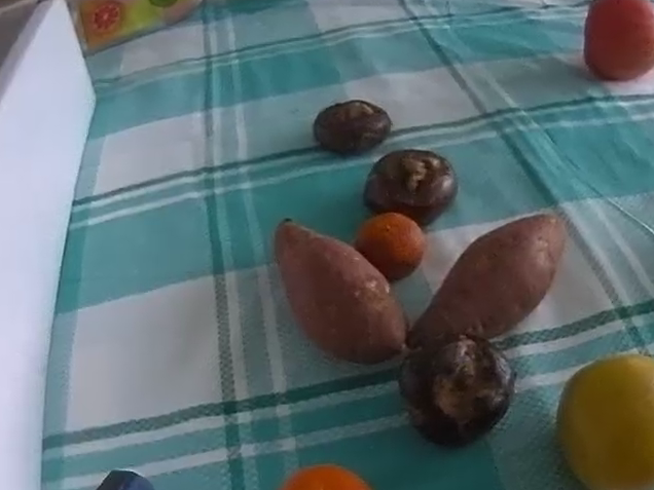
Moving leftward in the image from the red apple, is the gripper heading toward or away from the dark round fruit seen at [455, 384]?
toward
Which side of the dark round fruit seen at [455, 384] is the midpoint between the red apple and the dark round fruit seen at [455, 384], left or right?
right
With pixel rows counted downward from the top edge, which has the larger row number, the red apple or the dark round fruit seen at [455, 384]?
the dark round fruit
